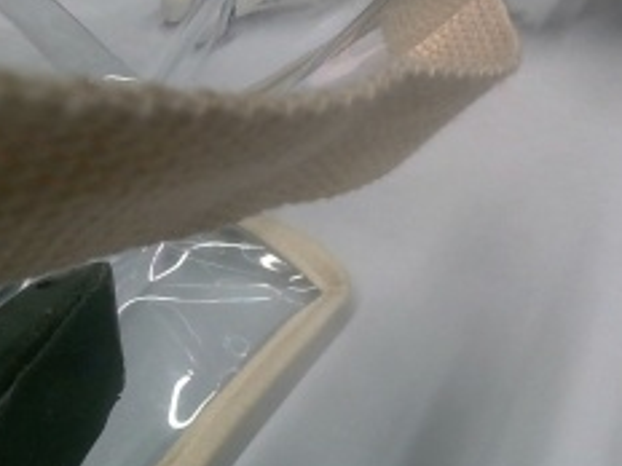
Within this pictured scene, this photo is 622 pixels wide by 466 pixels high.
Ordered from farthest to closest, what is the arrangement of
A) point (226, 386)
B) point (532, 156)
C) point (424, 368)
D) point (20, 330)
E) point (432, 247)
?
point (532, 156) > point (432, 247) > point (424, 368) > point (226, 386) > point (20, 330)

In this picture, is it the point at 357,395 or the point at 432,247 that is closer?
the point at 357,395

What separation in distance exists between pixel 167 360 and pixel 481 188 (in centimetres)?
14.0

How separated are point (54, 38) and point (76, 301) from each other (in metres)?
0.254

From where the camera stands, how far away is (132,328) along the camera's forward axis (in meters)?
0.173

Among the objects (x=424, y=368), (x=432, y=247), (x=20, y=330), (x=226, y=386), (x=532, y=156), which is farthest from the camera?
(x=532, y=156)

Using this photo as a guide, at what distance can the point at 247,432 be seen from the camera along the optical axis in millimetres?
156

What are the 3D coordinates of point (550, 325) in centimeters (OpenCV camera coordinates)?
(8.0, 3.1, 19.1)

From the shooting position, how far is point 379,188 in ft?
0.754

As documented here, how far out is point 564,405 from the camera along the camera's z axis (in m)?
0.171

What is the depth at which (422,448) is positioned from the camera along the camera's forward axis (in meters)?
0.159

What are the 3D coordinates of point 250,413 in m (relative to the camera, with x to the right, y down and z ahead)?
(-0.016, 0.049, 0.156)

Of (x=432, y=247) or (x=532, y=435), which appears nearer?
(x=532, y=435)

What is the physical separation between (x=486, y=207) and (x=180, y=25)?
18.6cm

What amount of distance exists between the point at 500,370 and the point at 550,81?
178 mm

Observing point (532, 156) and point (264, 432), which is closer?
point (264, 432)

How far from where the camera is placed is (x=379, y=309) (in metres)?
0.190

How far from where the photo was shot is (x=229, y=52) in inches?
11.54

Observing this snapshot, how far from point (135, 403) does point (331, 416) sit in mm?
54

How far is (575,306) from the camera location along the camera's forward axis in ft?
0.646

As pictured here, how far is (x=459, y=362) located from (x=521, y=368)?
0.064ft

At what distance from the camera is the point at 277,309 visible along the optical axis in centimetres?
18.2

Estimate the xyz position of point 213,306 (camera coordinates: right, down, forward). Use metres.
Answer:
(-0.030, 0.023, 0.181)
